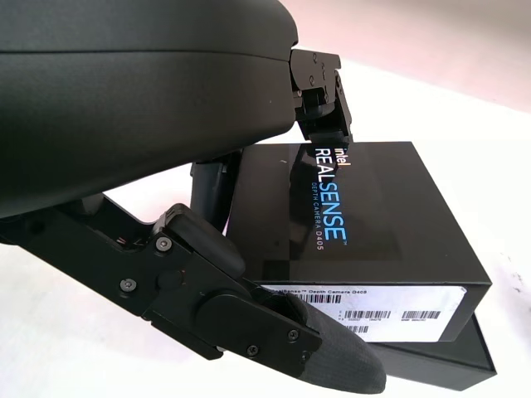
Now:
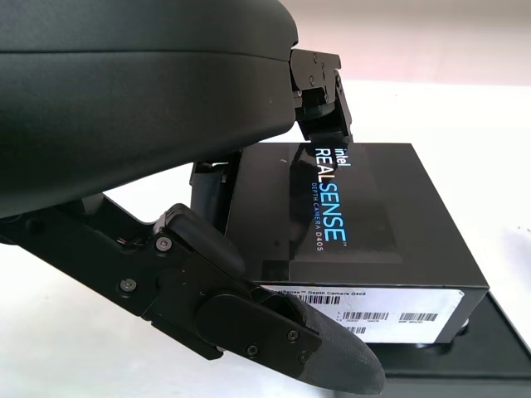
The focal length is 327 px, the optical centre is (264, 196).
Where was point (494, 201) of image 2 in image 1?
[493, 231]
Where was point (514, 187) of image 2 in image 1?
[513, 223]
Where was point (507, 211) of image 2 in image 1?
[501, 242]
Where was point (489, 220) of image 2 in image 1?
[485, 246]
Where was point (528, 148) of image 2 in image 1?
out of view
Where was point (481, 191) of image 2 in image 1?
[485, 220]
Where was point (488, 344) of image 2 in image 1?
[463, 341]
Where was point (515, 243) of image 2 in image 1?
[500, 270]
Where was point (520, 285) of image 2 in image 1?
[494, 303]
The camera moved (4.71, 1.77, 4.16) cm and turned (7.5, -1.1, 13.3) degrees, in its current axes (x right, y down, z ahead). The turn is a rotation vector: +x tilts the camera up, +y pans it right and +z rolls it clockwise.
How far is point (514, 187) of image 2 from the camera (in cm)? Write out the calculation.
Same point in image 1: (513, 223)
Lens distortion: small
With the camera's turn undone = (513, 223) rotated by (-7.5, 1.1, -13.3) degrees = (530, 206)
Shift in y = 206 − 187 = 19 px
Pixels from centre = 206 − 196 = 10 px
Depth = (focal length × move down − pixels from centre × move ahead) / shift = (327 × 1.77 − 10 × 4.16) / 19 = (578.79 − 41.6) / 19 = 537.19 / 19 = 28.3 cm
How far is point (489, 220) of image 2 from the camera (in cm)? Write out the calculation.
Same point in image 1: (485, 246)
Lens distortion: small
With the camera's turn undone = (485, 246) rotated by (-7.5, 1.1, -13.3) degrees = (509, 236)
Shift in x = 509 − 489 = 20 px
Pixels from centre = 509 − 264 = 245 px
Depth = (focal length × move right − pixels from centre × move ahead) / shift = (327 × 4.71 − 245 × 4.16) / 20 = (1540.17 − 1019.2) / 20 = 520.97 / 20 = 26.0 cm
